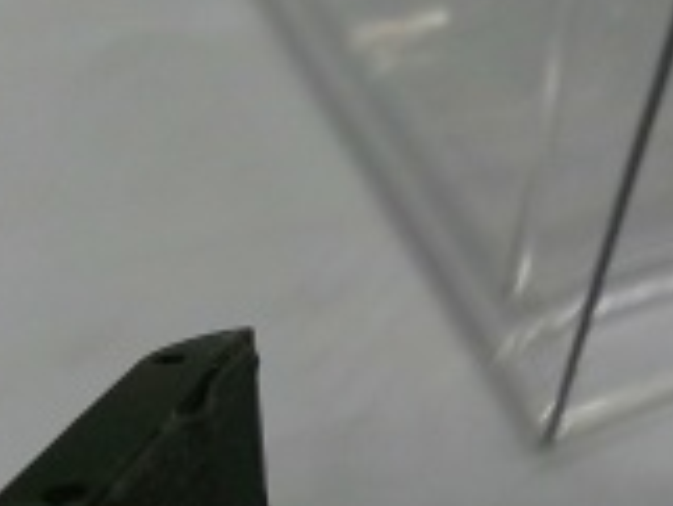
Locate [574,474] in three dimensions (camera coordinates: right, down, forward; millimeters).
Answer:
(42, 39, 153)

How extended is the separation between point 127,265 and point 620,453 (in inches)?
4.02

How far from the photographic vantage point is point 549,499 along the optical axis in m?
0.150

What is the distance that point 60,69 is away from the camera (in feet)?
0.752

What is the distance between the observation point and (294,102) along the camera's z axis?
0.730 feet

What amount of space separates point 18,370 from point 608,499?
0.107m

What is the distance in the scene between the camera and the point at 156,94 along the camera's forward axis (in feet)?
0.734

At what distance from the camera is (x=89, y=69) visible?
0.753 feet

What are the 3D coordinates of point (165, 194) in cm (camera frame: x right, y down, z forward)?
(-3.5, -1.2, 20.1)

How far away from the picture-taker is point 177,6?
0.809 feet

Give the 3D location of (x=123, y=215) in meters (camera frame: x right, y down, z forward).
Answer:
(-0.042, -0.007, 0.197)

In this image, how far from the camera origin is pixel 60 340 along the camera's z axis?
17.5 cm

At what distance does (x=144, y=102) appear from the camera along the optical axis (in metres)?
0.221

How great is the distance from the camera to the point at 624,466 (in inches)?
6.05
